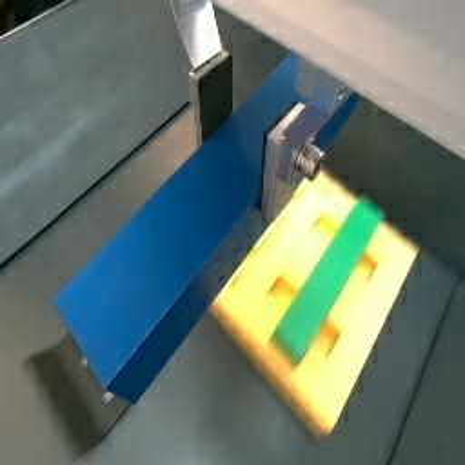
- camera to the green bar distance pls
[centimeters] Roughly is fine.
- Relative to the camera, the green bar sits at a depth of 32cm.
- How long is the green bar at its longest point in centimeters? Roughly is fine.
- In real life, the green bar is about 20cm long.
